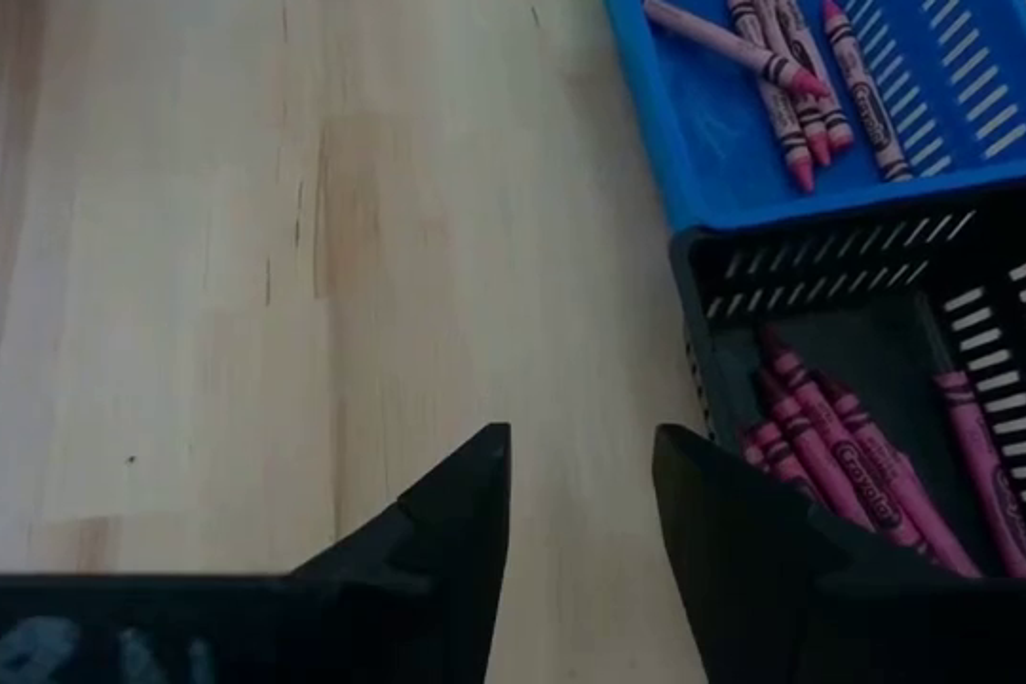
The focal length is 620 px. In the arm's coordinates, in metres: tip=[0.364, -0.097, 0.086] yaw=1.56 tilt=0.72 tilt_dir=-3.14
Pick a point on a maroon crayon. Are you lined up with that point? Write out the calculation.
Maroon crayon: pixel (835, 487)
Where the gripper would land if lowered straight down: (576, 512)
Error right in the image ≈ 0.079 m
Error up in the image ≈ 0.006 m
Image right, in the arm's axes = (cos(yaw), sin(yaw)) = (cos(1.56), sin(1.56)) = (0.011, 1.000)
Image up, in the arm's axes = (-sin(yaw), cos(yaw)) = (-1.000, 0.011)
Move = error right × image right + error up × image up = 0.079 × (0.011, 1.000) + 0.006 × (-1.000, 0.011) = (-0.005, 0.079) m
Target = tip + move = (0.364, -0.097) + (-0.005, 0.079) = (0.359, -0.018) m
Distance to move = √((-0.005)² + 0.079²) = 0.079 m
Lined up (within 0.02 m)? 0.079 ≥ 0.02, so no
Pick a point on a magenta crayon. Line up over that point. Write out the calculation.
Magenta crayon: pixel (692, 27)
Where the gripper would land if lowered straight down: (576, 512)
Error right in the image ≈ 0.047 m
Error up in the image ≈ 0.175 m
Image right, in the arm's axes = (cos(yaw), sin(yaw)) = (cos(1.56), sin(1.56)) = (0.011, 1.000)
Image up, in the arm's axes = (-sin(yaw), cos(yaw)) = (-1.000, 0.011)
Move = error right × image right + error up × image up = 0.047 × (0.011, 1.000) + 0.175 × (-1.000, 0.011) = (-0.174, 0.049) m
Target = tip + move = (0.364, -0.097) + (-0.174, 0.049) = (0.190, -0.048) m
Distance to move = √((-0.174)² + 0.049²) = 0.181 m
Lined up before the move (within 0.02 m)? 0.181 ≥ 0.02, so no
